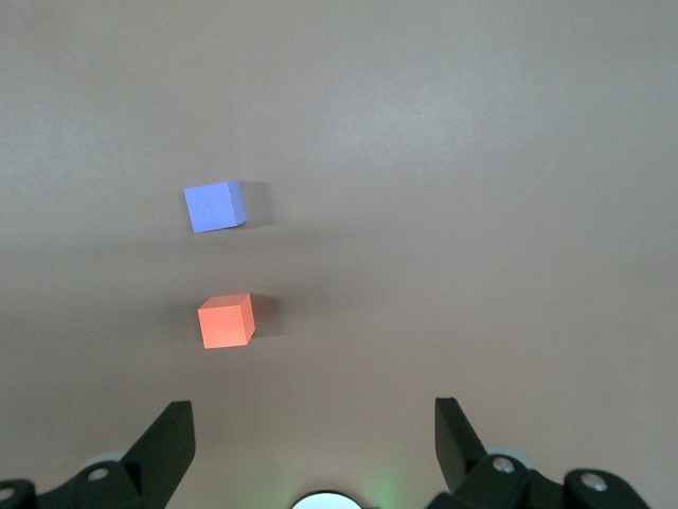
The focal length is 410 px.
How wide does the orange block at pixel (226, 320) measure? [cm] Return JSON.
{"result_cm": 7.9}
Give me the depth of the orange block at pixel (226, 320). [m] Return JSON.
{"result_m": 0.587}
